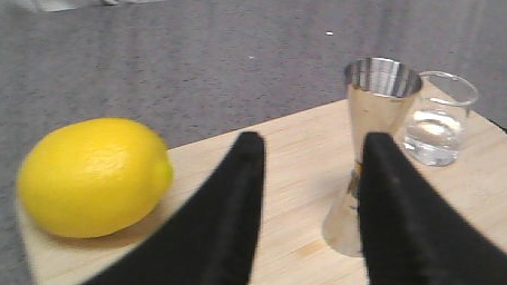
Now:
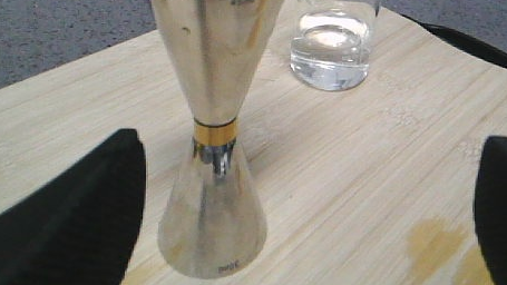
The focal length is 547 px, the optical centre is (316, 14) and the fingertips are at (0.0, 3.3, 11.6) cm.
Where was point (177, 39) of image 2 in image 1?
[358, 115]
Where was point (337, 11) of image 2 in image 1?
[439, 111]
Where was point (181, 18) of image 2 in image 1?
[363, 105]
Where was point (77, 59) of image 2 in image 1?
[268, 121]
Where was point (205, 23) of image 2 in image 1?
[376, 110]
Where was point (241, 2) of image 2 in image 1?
[393, 101]
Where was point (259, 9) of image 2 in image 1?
[401, 106]
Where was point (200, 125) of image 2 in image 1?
[359, 164]
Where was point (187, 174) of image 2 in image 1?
[346, 195]
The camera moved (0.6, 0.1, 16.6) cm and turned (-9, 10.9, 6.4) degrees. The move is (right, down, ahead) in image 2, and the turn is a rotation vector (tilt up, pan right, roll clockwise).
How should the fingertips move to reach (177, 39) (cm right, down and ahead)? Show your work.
In image 1: (358, 115)
Lens distortion: small
Corrected for the turn = (358, 115) rotated by (9, -10.9, -6.4) degrees = (260, 29)
Shift in x = 260 - 177 = 83 px
Pixels from centre = 260 - 316 = -56 px
Depth = (focal length * move right - pixels from centre * move ahead) / shift = (547 * 0.6 - (-56) * 16.6) / 83 = (328.2 - (-929.6)) / 83 = 1257.8 / 83 = 15.2 cm
Right of the camera = (x - centre x) * depth / focal length = (177 - 316) * 15.2 / 547 = -3.9 cm
Down from the camera = (y - centre y) * depth / focal length = (39 - 14) * 15.2 / 547 = 0.7 cm
Offset = (right, down, depth) - fingertips = (-3.9, 0.7, 15.2) - (0.0, 3.3, 11.6) = (-3.9, -2.6, 3.6) cm
Would the fingertips close on that exact spot? no
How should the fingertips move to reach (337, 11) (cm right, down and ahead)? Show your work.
In image 1: (439, 111)
Lens distortion: small
Corrected for the turn = (439, 111) rotated by (9, -10.9, -6.4) degrees = (337, 15)
Shift in y = 15 - 11 = 4 px, too small to triangulate
Depth by eye ≈ 28.8 cm
Right of the camera = (x - centre x) * depth / focal length = (337 - 316) * 28.8 / 547 = 1.1 cm
Down from the camera = (y - centre y) * depth / focal length = (11 - 14) * 28.8 / 547 = -0.2 cm
Offset = (right, down, depth) - fingertips = (1.1, -0.2, 28.8) - (0.0, 3.3, 11.6) = (1.1, -3.5, 17.2) cm
Would the fingertips close on that exact spot? no
